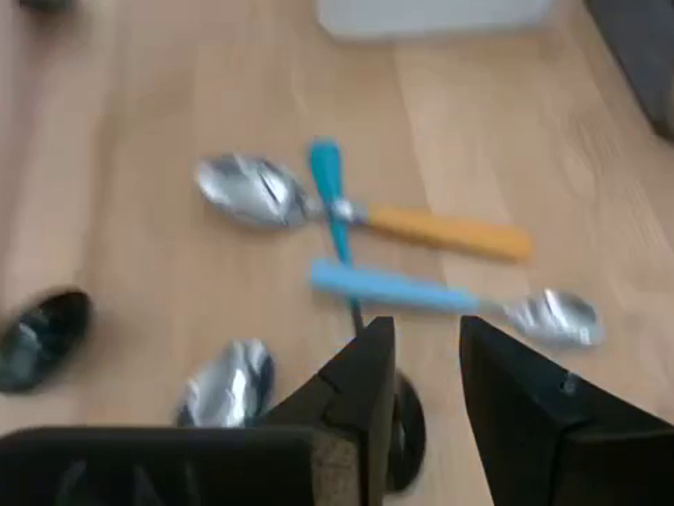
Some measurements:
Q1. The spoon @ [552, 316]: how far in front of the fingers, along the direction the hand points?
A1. 11.6 centimeters.

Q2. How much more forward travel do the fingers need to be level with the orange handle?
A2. 15.0 centimeters.

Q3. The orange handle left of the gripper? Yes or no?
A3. No.

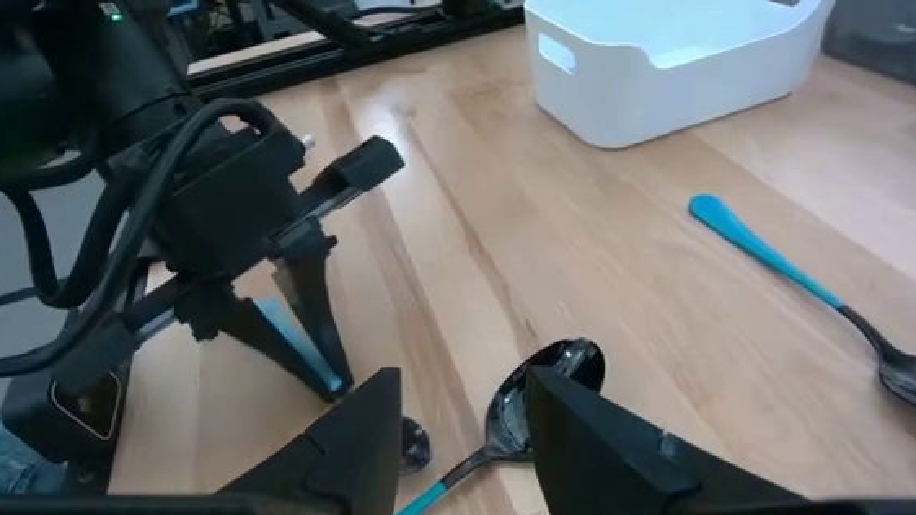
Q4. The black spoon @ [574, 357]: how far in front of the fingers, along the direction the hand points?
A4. 11.4 centimeters.

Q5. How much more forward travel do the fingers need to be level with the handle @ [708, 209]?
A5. 23.1 centimeters.

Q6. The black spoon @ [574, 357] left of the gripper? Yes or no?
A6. No.

